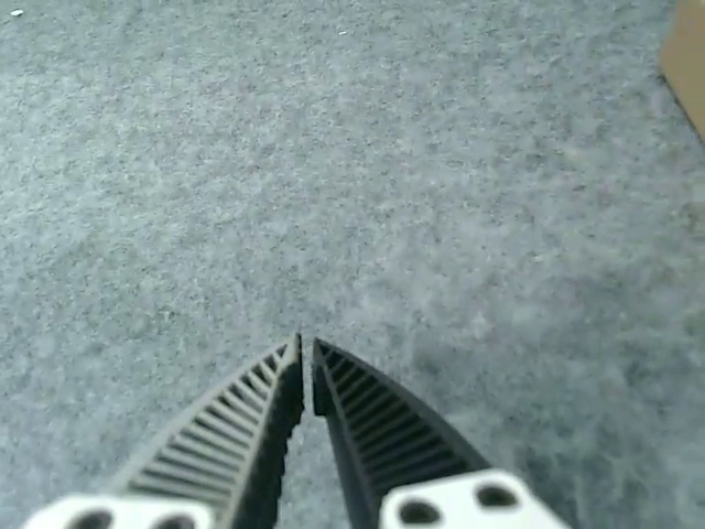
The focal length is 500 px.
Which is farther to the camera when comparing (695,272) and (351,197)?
(351,197)

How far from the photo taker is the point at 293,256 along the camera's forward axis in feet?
0.700

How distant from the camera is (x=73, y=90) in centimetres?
31.1

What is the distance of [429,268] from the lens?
0.651 ft

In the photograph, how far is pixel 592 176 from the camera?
209 mm

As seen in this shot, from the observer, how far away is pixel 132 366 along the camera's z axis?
0.201 meters

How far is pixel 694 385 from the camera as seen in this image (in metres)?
0.160

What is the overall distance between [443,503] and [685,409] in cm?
12.8

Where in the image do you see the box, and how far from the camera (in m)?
[689, 61], 0.209 m

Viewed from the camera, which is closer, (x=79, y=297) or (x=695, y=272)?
(x=695, y=272)

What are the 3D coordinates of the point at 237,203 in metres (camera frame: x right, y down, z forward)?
(-0.055, -0.030, 0.236)

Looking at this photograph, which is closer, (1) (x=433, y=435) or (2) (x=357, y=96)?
(1) (x=433, y=435)

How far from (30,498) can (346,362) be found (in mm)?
149

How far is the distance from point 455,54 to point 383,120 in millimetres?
59

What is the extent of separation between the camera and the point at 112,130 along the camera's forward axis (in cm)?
28.3

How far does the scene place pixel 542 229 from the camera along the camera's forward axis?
19.9 cm

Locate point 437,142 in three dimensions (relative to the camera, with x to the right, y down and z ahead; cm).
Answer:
(4.0, -5.9, 23.4)

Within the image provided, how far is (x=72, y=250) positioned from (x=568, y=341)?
0.221 m
